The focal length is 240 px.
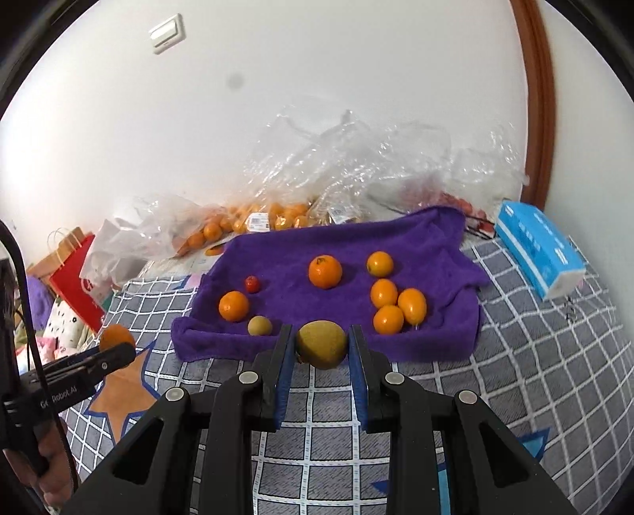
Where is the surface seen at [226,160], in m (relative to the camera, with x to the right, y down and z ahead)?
(-0.209, -0.240, 0.470)

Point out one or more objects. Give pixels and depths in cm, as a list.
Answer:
- purple towel (428, 246): 30.9 cm
- yellow-green fruit (322, 344): 11.0 cm

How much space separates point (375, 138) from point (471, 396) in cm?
39.3

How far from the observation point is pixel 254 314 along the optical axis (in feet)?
1.006

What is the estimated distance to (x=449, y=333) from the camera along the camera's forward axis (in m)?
0.203

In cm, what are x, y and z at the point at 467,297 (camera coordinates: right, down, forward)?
(15.7, 2.9, 22.9)

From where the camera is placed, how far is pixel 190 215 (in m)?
0.421

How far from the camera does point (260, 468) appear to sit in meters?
0.160

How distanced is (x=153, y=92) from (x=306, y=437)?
691 millimetres

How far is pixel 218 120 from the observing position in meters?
0.409

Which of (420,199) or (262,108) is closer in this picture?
(420,199)

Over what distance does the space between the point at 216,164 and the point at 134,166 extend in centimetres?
26.4

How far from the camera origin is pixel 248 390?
0.228 ft

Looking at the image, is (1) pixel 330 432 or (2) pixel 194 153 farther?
(2) pixel 194 153

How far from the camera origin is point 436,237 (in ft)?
1.013

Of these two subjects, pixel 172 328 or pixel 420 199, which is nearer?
pixel 172 328

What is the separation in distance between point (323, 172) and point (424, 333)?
0.329 m

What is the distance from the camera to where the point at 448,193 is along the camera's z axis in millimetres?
399
